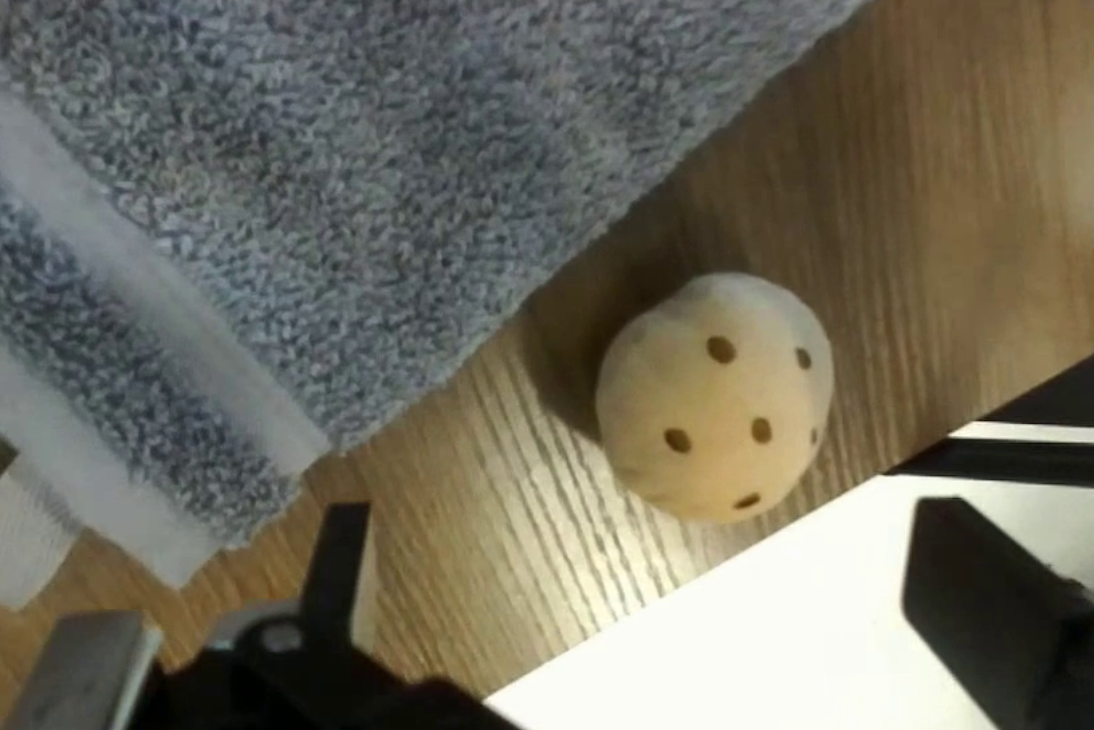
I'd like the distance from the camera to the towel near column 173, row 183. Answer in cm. 15.4 centimeters
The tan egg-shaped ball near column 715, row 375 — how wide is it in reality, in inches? 1.9 inches
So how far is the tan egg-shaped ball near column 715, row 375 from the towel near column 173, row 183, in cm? 10.4 centimeters
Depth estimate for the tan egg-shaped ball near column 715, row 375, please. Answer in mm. 190 millimeters
